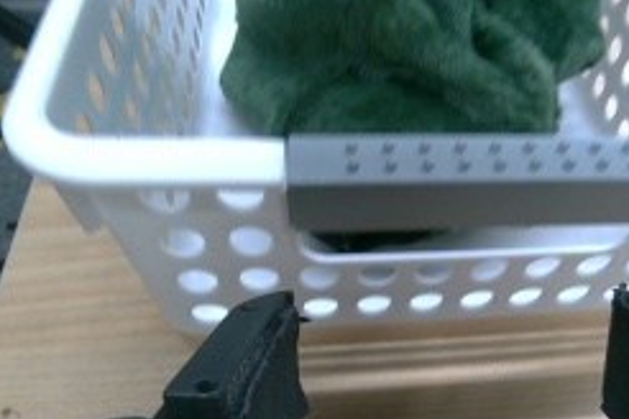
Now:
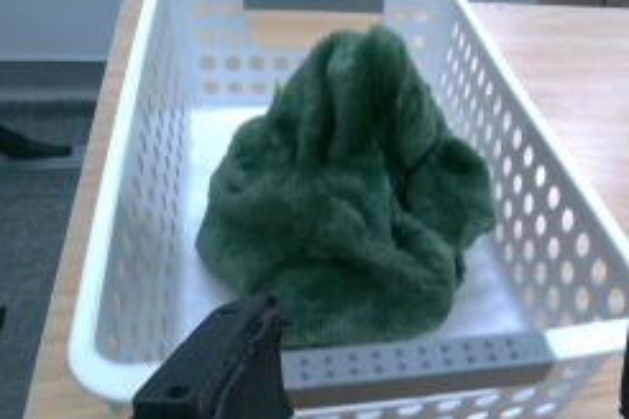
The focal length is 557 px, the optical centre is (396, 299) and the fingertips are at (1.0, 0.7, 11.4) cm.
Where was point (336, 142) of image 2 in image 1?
out of view
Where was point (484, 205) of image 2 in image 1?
[593, 22]
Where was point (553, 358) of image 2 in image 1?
out of view
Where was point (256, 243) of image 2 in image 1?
[293, 66]
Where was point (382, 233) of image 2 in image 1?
[460, 37]
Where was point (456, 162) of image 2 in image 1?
out of view
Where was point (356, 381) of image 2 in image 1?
[429, 182]
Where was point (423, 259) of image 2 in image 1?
[514, 75]
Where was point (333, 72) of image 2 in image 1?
out of view
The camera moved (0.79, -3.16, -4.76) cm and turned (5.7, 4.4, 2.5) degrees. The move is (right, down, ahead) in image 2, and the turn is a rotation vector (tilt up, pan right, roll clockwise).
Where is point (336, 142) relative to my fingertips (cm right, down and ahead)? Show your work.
Match in image 1: out of view, so can't triangulate
Depth by eye ≈ 20.6 cm
Right of the camera = (x - centre x) × depth / focal length = (336 - 396) × 20.6 / 557 = -2.2 cm
Down from the camera = (y - centre y) × depth / focal length = (142 - 299) × 20.6 / 557 = -5.8 cm
From the fingertips = (right, down, depth) - fingertips = (-2.2, -5.8, 20.6) - (1.0, 0.7, 11.4) = (-3.2, -6.5, 9.2) cm
Is that point where the fingertips would close? no
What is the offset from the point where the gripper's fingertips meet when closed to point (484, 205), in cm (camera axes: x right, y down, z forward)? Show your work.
Match in image 1: (593, 22)
Lens distortion: small
Corrected for the turn = (593, 22) rotated by (-5.7, -4.4, -2.5) degrees = (529, 87)
Parallax in y = 87 - 205 = -118 px
Pixels from centre = 87 - 299 = -212 px
Depth = (focal length × move down - pixels from centre × move ahead) / parallax = (557 × (-3.16) - (-212) × (-4.76)) / (-118) = (-1760.12 - 1009.12) / (-118) = -2769.24 / (-118) = 23.5 cm
Right of the camera = (x - centre x) × depth / focal length = (484 - 396) × 23.5 / 557 = 3.7 cm
Down from the camera = (y - centre y) × depth / focal length = (205 - 299) × 23.5 / 557 = -4.0 cm
From the fingertips = (right, down, depth) - fingertips = (3.7, -4.0, 23.5) - (1.0, 0.7, 11.4) = (2.7, -4.7, 12.1) cm
Is that point where the fingertips would close? no
